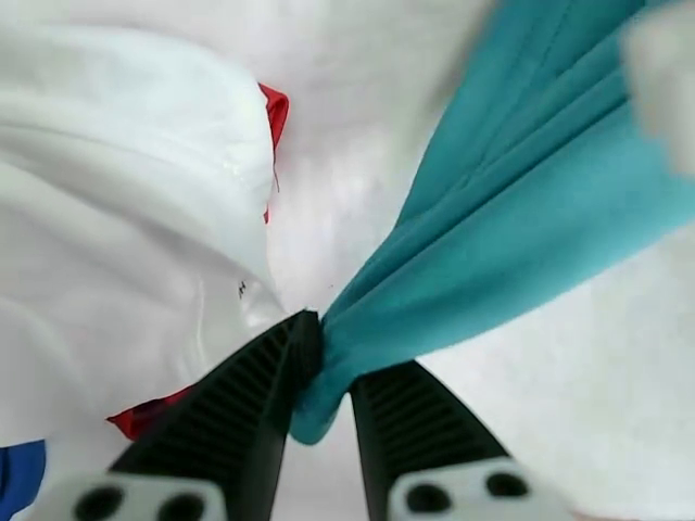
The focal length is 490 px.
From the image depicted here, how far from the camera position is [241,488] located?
0.078 metres

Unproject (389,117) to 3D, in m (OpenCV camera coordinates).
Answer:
(0.015, -0.051, 0.176)

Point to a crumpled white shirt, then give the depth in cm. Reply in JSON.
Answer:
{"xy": [121, 216], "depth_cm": 14.4}

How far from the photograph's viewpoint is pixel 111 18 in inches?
6.99

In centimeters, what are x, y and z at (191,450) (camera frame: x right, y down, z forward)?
(-2.7, 3.3, 8.5)

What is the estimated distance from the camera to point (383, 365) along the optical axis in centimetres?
11.4

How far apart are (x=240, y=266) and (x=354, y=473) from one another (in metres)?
0.121

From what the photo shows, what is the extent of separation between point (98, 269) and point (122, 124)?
51 millimetres

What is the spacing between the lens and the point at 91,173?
0.438ft

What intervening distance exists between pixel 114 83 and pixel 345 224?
0.090m

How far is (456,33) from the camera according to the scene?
0.166 metres

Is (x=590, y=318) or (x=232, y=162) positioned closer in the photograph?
(x=232, y=162)

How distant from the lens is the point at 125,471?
0.079 metres

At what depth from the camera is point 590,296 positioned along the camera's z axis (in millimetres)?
184

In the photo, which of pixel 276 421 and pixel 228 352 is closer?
pixel 276 421

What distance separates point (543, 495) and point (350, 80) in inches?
5.65

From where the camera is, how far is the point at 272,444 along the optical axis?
0.323 ft

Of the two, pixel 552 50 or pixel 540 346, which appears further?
pixel 540 346
